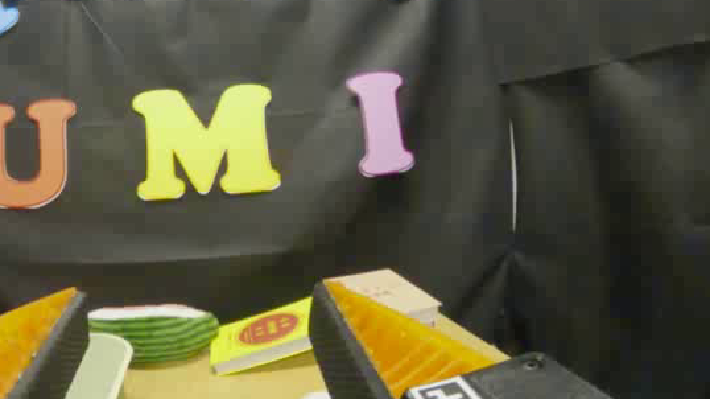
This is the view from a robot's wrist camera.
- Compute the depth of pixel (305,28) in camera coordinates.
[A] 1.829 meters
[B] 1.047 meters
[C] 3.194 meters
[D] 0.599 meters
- [B]
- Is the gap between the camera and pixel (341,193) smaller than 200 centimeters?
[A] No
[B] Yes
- [B]
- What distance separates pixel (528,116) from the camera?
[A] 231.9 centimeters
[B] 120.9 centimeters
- [B]
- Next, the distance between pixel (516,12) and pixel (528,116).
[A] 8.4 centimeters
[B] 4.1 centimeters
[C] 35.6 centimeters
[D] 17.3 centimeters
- [C]
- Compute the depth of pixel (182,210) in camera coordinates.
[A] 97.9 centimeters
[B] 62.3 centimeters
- [A]
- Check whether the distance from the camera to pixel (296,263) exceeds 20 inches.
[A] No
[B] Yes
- [B]
